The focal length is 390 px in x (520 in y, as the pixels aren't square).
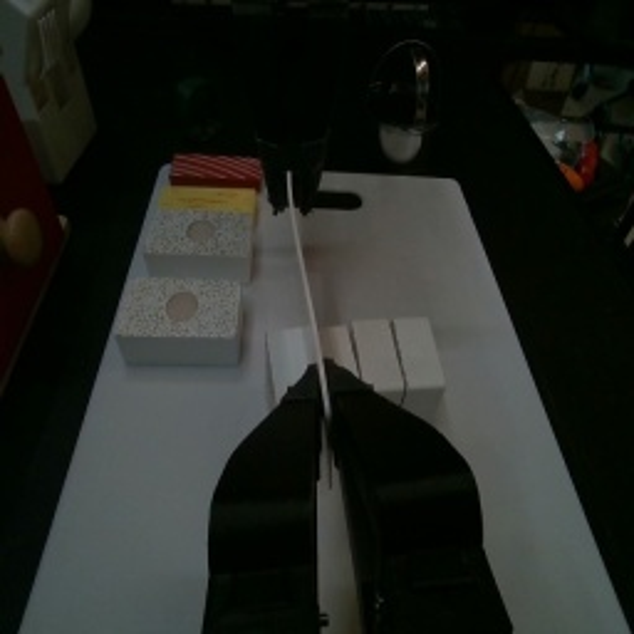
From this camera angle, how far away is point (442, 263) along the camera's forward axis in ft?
0.911

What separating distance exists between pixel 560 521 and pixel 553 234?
0.181 meters

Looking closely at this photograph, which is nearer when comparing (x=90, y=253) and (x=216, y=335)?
(x=216, y=335)

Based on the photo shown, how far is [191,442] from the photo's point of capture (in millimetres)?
200

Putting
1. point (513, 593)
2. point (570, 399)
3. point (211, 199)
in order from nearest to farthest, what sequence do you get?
point (513, 593) < point (570, 399) < point (211, 199)

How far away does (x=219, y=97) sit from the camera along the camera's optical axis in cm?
37.3

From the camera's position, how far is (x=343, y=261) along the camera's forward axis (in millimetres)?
273

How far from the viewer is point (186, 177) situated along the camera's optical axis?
293mm

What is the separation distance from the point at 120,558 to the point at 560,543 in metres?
0.205

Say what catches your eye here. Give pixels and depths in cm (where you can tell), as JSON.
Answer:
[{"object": "white sushi roll", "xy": [360, 362]}, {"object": "white cutting board", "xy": [471, 273], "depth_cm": 27.5}, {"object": "thin white blade", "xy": [308, 290]}]

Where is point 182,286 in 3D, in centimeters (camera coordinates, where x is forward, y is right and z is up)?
(22.7, -8.0, 1.5)

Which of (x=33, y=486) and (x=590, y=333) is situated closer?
(x=33, y=486)

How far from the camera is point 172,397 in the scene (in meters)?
0.211

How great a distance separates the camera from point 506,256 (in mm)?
287

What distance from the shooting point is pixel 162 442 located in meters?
0.199

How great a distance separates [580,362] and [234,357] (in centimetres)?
21.4

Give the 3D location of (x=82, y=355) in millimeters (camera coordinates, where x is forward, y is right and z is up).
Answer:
(221, -135, -15)

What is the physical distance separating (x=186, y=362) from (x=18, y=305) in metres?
0.097
